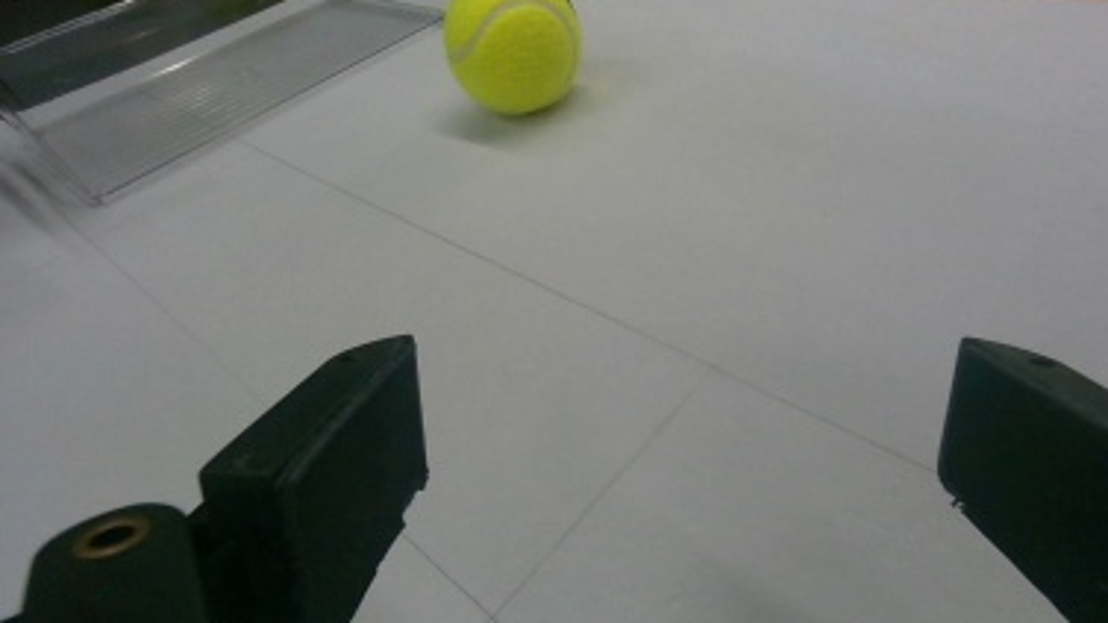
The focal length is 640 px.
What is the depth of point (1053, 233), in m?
0.214
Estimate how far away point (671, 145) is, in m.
0.288
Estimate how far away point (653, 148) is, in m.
0.290
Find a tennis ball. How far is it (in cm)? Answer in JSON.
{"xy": [512, 22], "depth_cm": 28.5}
